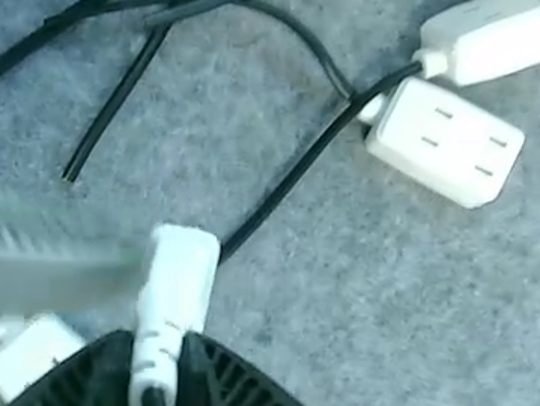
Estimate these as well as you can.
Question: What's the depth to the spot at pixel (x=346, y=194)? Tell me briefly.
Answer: Looking through the camera, the spot at pixel (x=346, y=194) is about 27.5 centimeters away.

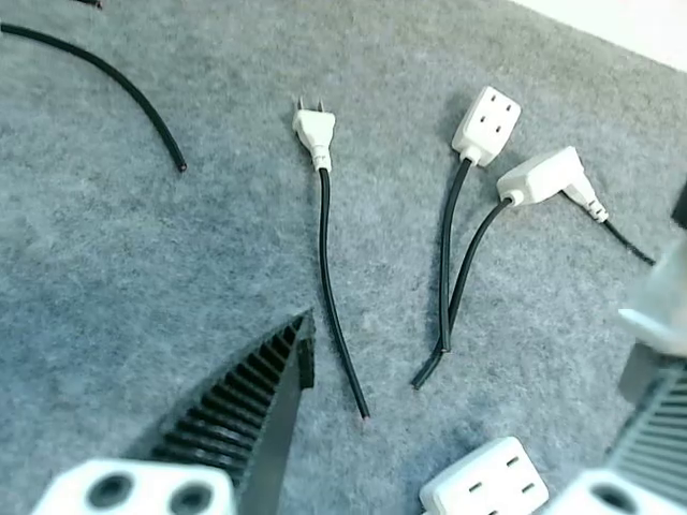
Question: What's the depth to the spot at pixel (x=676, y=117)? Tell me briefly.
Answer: Looking through the camera, the spot at pixel (x=676, y=117) is about 30.7 centimeters away.

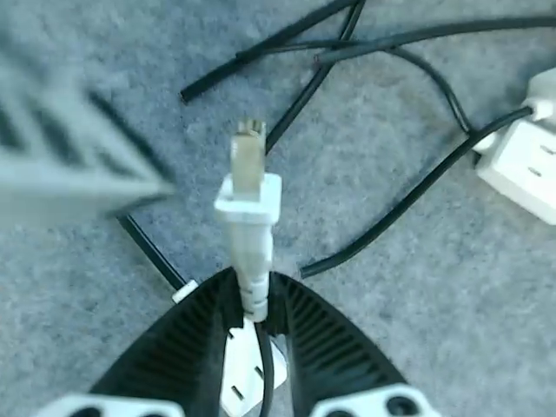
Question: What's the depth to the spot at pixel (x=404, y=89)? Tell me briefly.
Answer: Looking through the camera, the spot at pixel (x=404, y=89) is about 21.0 centimeters away.

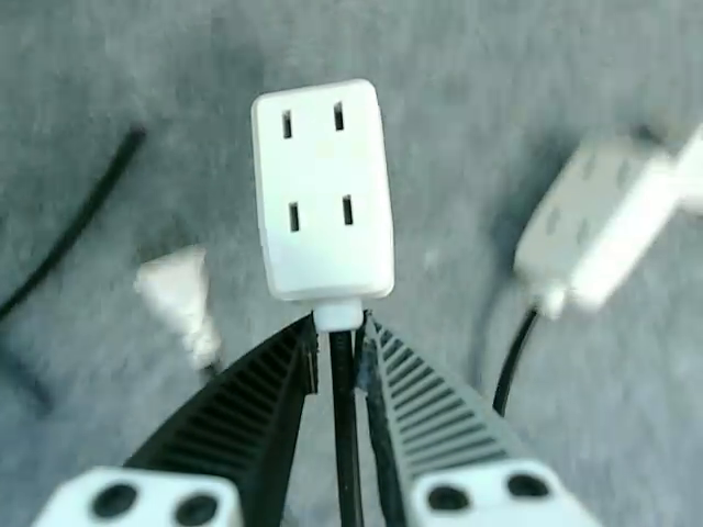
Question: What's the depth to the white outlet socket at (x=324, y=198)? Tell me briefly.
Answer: Looking through the camera, the white outlet socket at (x=324, y=198) is about 11.1 centimeters away.

